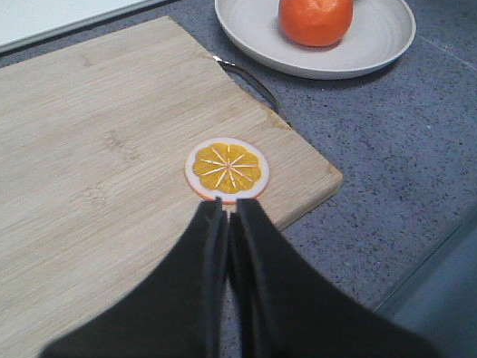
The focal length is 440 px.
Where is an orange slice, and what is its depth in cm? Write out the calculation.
Pixel: (226, 169)
Opposite edges: (185, 170), (268, 170)
Size in pixels = 268 - 185 = 83 px
True size ≈ 5.7 cm
Depth = focal length × true size / size in pixels = 440 × 5.7 / 83 = 30.2 cm
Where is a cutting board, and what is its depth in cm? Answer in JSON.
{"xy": [65, 196], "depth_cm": 29.0}
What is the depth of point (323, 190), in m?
0.304
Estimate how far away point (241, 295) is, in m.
0.099
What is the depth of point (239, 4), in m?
0.474
